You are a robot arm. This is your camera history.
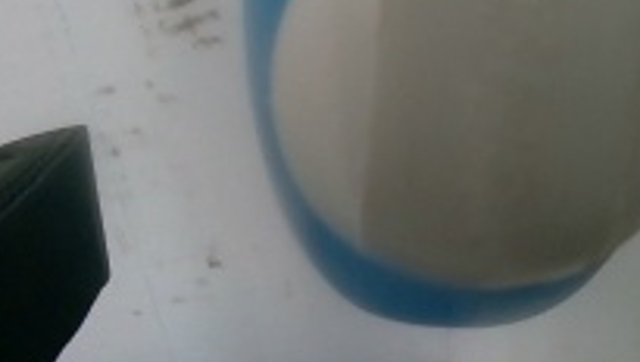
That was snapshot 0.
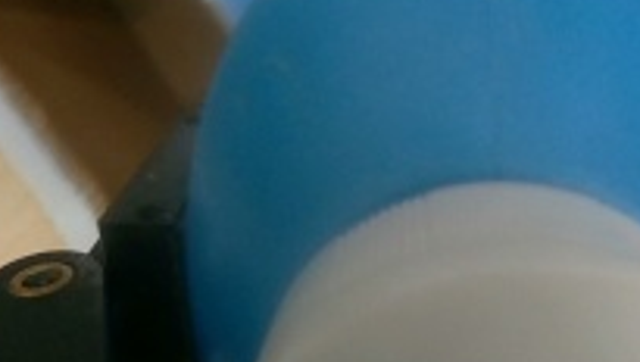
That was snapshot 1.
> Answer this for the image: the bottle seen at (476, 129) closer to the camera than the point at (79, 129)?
Yes.
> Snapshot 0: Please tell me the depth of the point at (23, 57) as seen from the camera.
33.7 centimetres.
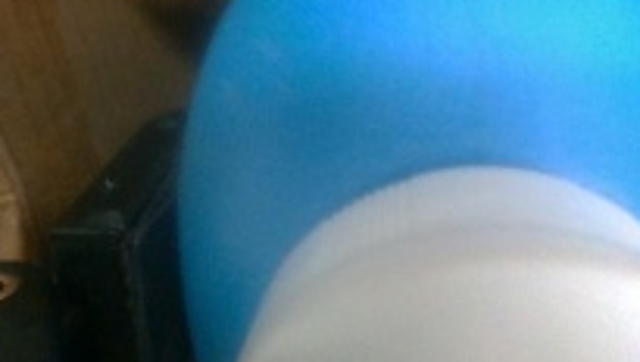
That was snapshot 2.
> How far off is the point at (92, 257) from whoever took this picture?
7.5 centimetres.
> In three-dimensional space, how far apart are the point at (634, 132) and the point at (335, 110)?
3.2 centimetres.
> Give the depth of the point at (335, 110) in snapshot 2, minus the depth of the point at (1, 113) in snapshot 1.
-39.7 centimetres.
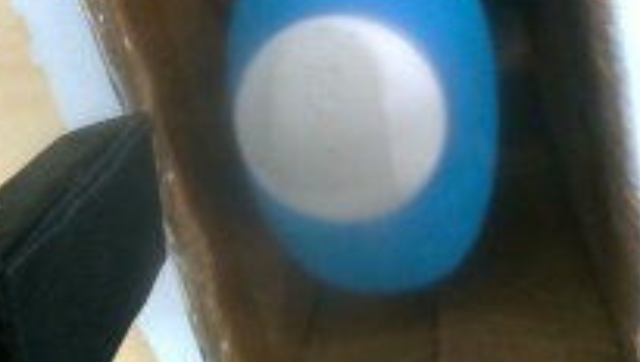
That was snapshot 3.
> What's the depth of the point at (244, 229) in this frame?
17.8 centimetres.
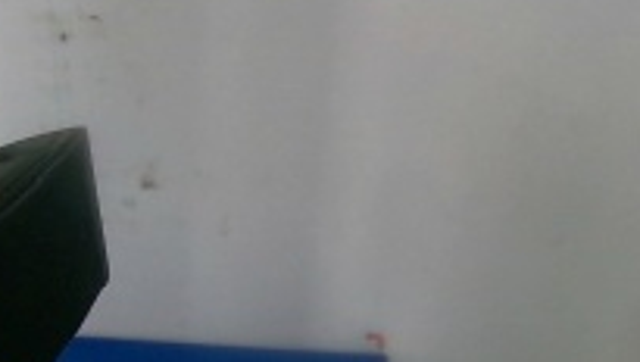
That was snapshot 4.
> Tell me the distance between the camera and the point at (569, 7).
29.0 centimetres.
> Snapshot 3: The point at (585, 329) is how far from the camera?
15.9 centimetres.
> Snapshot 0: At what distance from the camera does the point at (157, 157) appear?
34.6 centimetres.
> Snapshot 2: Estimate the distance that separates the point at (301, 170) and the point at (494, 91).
2.2 centimetres.
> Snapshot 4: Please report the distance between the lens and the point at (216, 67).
30.7 centimetres.
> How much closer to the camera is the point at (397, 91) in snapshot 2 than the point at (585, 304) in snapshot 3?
9.8 centimetres.
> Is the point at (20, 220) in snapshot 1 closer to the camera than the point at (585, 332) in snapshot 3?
No.
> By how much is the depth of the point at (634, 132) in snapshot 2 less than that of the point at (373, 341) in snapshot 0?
29.5 centimetres.
